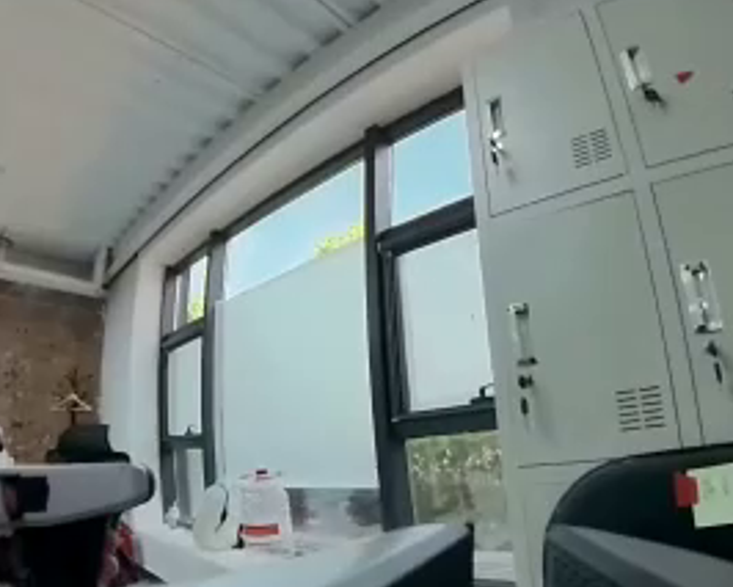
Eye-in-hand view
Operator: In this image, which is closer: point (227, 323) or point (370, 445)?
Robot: Point (370, 445), I think.
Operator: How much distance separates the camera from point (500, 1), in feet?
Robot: Estimated at 5 feet.
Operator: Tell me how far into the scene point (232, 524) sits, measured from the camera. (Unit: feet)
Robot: Roughly 8 feet from the viewpoint.
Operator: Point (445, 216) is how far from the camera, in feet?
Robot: It's 6 feet away.
